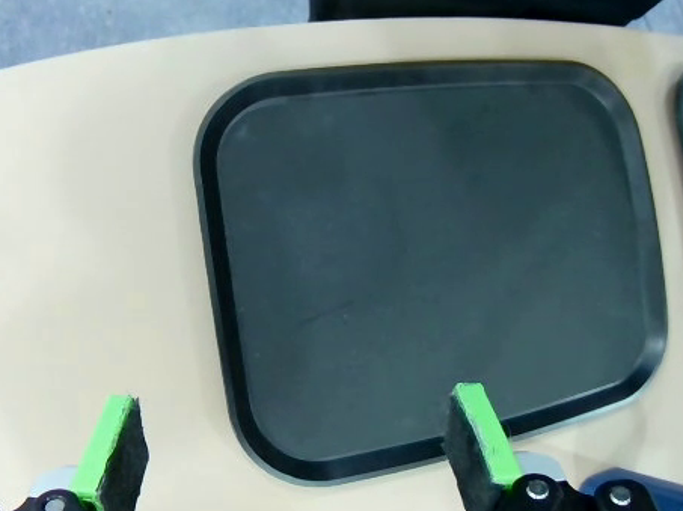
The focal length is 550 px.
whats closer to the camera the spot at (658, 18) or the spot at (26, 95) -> Measured from the camera, the closer of the spot at (658, 18) and the spot at (26, 95) is the spot at (26, 95).
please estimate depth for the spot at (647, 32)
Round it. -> The z-distance from the camera to the spot at (647, 32) is 42 cm.
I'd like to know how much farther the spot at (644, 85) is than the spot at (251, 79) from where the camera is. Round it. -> The camera's distance to the spot at (644, 85) is greater than its distance to the spot at (251, 79) by 9 cm.
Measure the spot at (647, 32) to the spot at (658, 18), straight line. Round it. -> In the real scene, the spot at (647, 32) and the spot at (658, 18) are separated by 145 cm, point to point.
